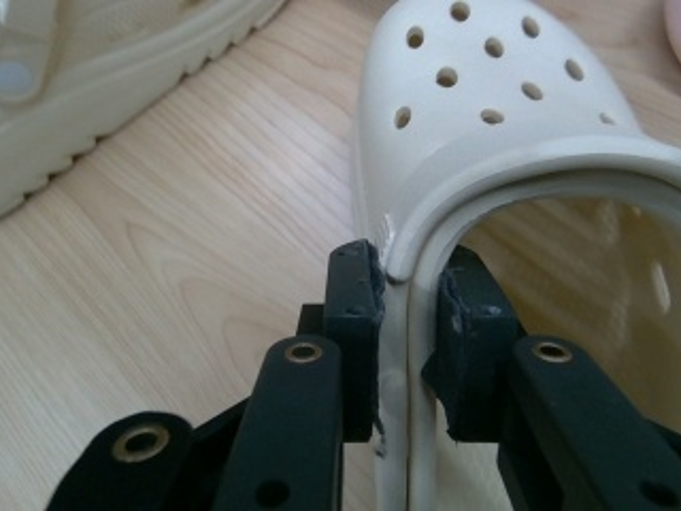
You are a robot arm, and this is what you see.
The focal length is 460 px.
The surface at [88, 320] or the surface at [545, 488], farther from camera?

The surface at [88, 320].

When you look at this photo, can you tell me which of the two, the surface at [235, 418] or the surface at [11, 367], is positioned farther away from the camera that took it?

The surface at [11, 367].

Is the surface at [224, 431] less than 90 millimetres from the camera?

Yes.

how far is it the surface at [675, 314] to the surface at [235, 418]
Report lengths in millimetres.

112 millimetres.

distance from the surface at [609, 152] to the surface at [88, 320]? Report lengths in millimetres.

219 millimetres.

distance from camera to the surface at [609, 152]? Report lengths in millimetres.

78 millimetres.

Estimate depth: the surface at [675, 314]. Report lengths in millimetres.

115 millimetres.

